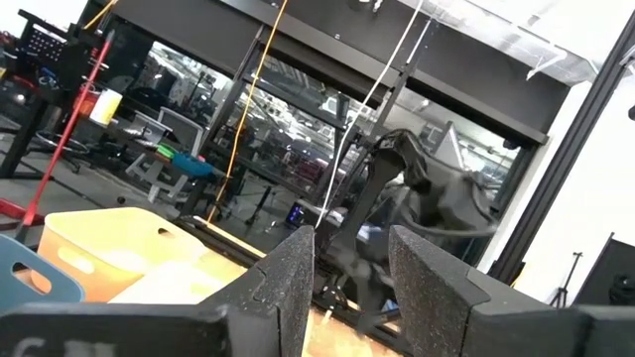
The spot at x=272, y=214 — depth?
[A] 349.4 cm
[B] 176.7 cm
[A] 349.4 cm

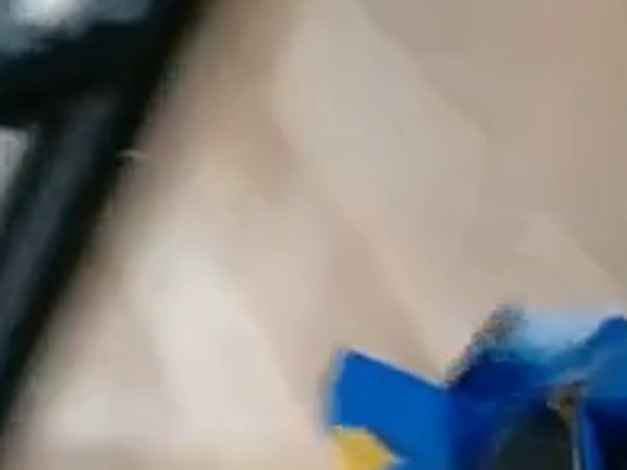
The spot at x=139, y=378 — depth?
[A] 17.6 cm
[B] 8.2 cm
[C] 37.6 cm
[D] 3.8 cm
[C] 37.6 cm

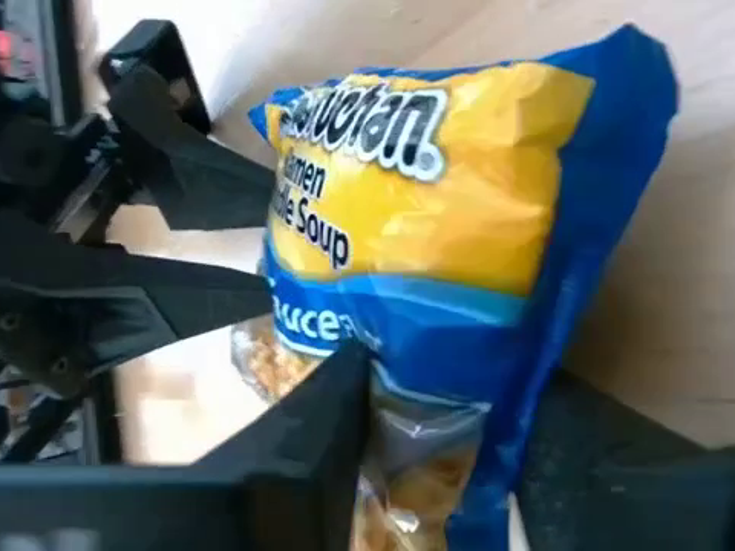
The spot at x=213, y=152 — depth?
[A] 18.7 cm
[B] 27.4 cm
[A] 18.7 cm

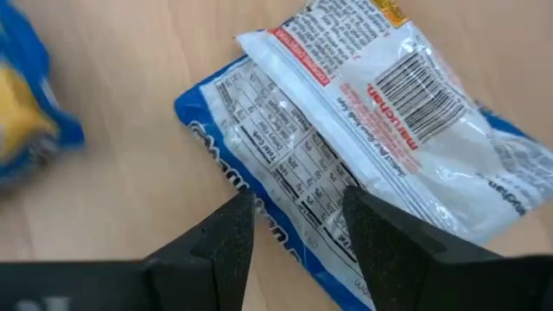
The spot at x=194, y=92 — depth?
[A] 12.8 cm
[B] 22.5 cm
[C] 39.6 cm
[A] 12.8 cm

